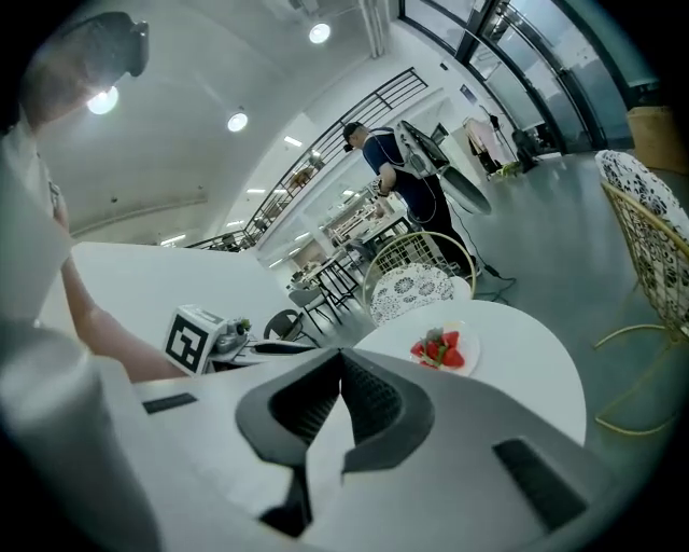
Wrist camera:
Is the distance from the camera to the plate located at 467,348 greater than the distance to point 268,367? Yes
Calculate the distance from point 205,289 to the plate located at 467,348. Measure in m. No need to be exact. 3.3 m
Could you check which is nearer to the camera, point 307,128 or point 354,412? Point 354,412
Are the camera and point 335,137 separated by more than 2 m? Yes
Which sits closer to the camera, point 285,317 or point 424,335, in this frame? Point 424,335
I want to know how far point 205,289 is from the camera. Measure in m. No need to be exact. 2.3 m
